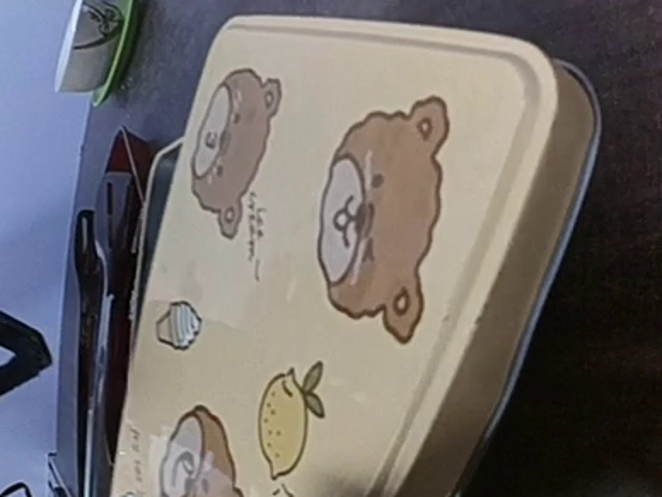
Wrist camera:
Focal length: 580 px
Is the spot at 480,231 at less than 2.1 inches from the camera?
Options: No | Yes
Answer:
No
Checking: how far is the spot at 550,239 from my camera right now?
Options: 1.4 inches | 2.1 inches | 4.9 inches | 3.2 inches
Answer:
3.2 inches
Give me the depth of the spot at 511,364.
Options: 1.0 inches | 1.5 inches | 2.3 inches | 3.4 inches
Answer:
3.4 inches
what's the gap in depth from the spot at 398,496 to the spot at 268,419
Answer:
1.2 inches.
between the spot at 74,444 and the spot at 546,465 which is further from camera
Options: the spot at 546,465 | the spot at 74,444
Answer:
the spot at 74,444
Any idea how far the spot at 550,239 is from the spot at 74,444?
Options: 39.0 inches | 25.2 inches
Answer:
25.2 inches
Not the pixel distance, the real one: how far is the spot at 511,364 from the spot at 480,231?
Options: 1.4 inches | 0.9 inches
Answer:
0.9 inches
